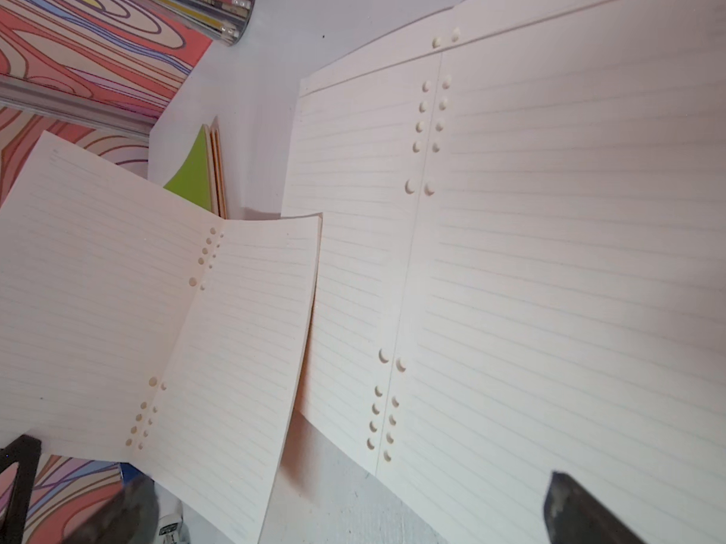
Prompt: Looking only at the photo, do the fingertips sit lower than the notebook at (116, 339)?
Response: Yes.

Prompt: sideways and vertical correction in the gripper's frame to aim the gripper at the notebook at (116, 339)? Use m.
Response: 0.200 m to the left and 0.107 m down.

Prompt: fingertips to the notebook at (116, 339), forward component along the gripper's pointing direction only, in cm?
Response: Around 20.8 cm.

